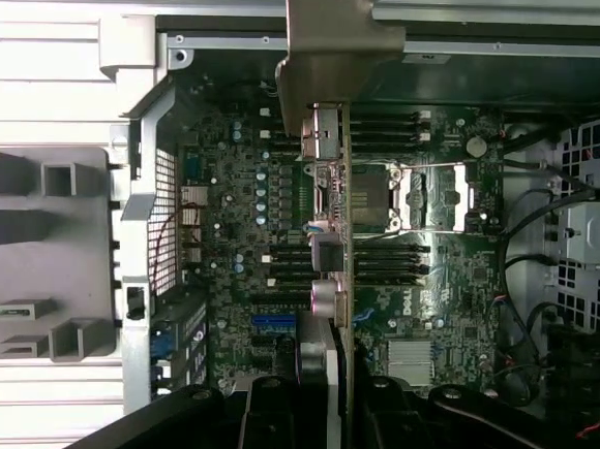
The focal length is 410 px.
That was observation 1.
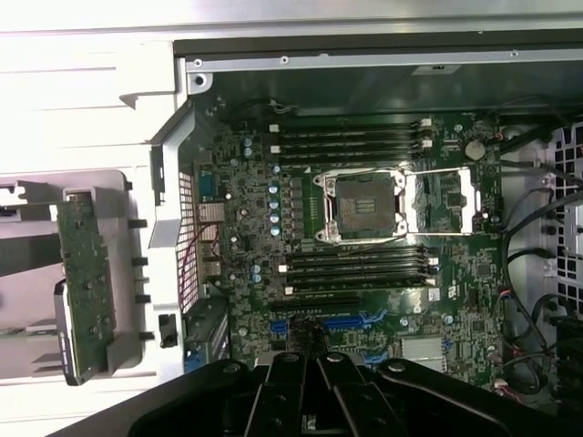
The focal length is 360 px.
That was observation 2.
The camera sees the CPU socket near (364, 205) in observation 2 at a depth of 358 mm.
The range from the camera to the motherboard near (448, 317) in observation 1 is 395 mm.
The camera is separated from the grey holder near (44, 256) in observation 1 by 398 mm.
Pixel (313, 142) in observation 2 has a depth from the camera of 353 mm.
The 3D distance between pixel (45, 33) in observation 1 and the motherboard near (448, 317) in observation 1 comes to 482 mm.
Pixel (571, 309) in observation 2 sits 357 mm from the camera.
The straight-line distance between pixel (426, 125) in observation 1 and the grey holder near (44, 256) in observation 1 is 390 mm.
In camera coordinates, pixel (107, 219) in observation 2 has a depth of 351 mm.
